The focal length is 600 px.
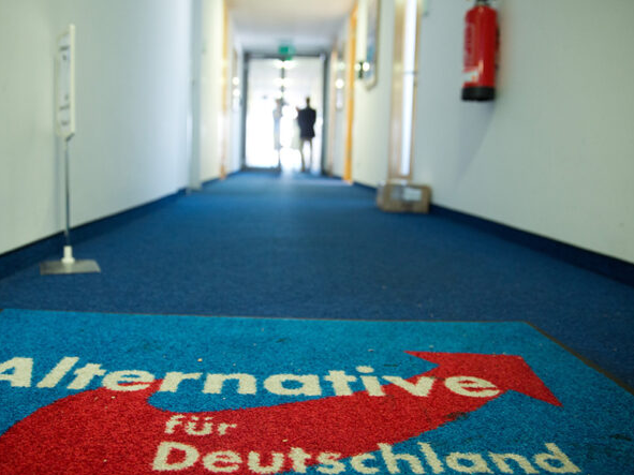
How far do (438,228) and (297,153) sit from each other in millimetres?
28237

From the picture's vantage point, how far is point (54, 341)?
4.86 feet

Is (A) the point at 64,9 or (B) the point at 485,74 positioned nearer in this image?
(A) the point at 64,9

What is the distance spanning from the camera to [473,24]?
3.72 m

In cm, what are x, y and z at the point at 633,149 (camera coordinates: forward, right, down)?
(247, 125, -35)

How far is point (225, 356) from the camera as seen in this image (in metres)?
1.42

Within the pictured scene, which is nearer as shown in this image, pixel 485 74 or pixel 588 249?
pixel 588 249

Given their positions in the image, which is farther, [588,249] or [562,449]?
[588,249]

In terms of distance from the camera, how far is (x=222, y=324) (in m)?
1.68

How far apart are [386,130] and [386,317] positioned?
17.5 ft

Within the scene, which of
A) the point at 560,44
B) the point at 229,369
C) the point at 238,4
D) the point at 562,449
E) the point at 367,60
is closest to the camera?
the point at 562,449

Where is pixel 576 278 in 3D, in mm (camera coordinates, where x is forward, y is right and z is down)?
(2582, 1075, 169)

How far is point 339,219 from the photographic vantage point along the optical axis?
4564 millimetres

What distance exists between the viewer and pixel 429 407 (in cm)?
120

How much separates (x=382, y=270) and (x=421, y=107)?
339 cm

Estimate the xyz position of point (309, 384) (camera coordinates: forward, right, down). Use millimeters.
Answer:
(1287, -17, 312)

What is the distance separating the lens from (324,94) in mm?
14972

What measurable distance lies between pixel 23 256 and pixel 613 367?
2065mm

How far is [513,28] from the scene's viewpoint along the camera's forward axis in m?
3.62

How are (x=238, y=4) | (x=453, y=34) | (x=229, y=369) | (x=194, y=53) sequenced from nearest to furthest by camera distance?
1. (x=229, y=369)
2. (x=453, y=34)
3. (x=194, y=53)
4. (x=238, y=4)

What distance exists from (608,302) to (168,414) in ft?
5.48

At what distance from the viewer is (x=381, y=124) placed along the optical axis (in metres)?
7.37

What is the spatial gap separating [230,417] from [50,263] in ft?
5.42
